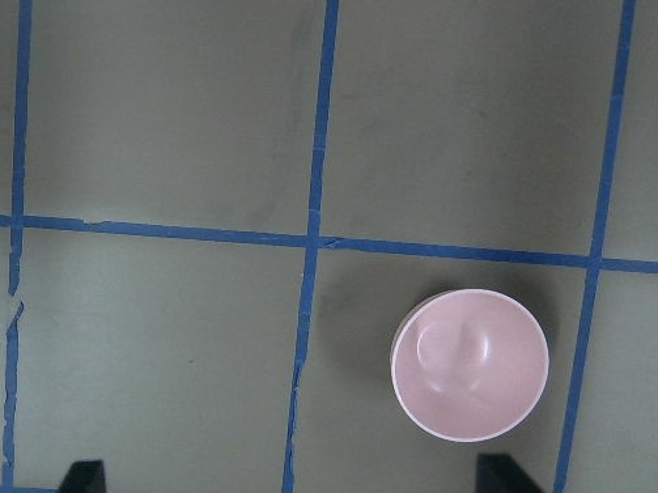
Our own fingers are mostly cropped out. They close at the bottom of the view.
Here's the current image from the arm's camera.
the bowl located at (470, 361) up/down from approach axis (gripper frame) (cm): down by 7
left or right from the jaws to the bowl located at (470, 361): right
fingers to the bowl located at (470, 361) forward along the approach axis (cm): 35
